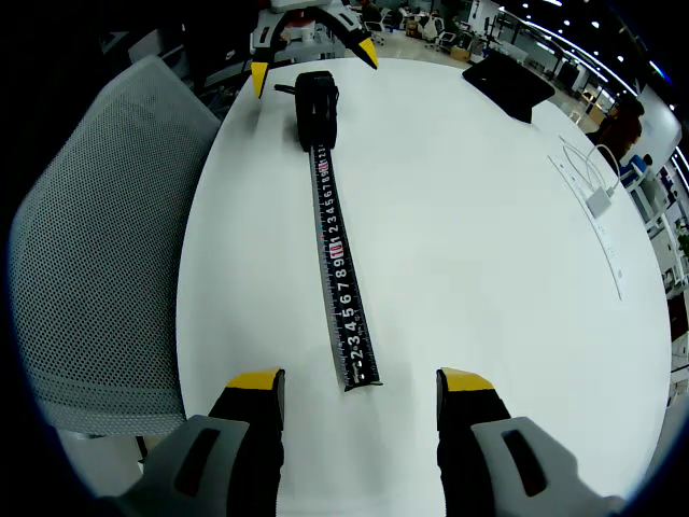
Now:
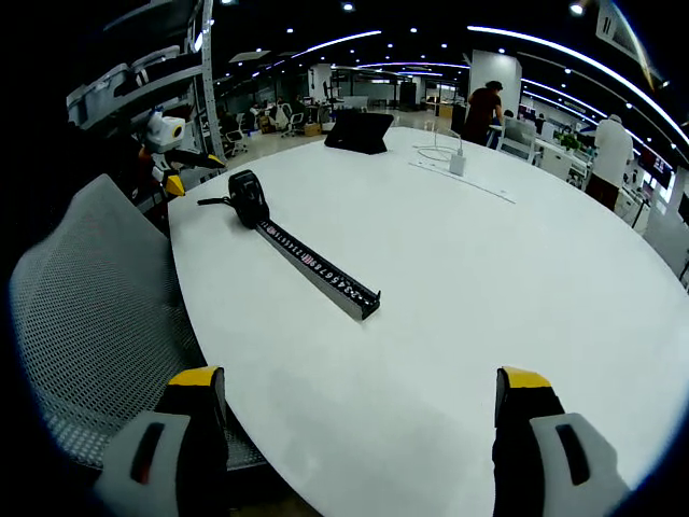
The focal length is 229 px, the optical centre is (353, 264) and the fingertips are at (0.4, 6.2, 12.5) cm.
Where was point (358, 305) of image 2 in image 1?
[348, 375]
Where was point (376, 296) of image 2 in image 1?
[377, 379]
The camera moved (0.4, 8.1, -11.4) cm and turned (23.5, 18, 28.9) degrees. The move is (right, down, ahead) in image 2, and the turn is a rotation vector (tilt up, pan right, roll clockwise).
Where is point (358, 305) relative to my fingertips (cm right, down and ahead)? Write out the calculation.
Same point in image 1: (348, 375)
Lens distortion: small
Corrected for the turn = (348, 375) rotated by (-23.5, -18, -28.9) degrees = (368, 534)
Parallax in y = 534 - 305 = 229 px
Pixels from centre = 534 - 264 = 270 px
Depth = (focal length * move down - pixels from centre * move ahead) / parallax = (229 * 8.1 - 270 * (-11.4)) / 229 = (1854.9 - (-3078)) / 229 = 4932.9 / 229 = 21.5 cm
Right of the camera ~ 0.5 cm
Down from the camera ~ 4.0 cm
From the fingertips = (right, down, depth) - fingertips = (0.5, 4.0, 21.5) - (0.4, 6.2, 12.5) = (0.1, -2.2, 9.0) cm
Between the fingers? no
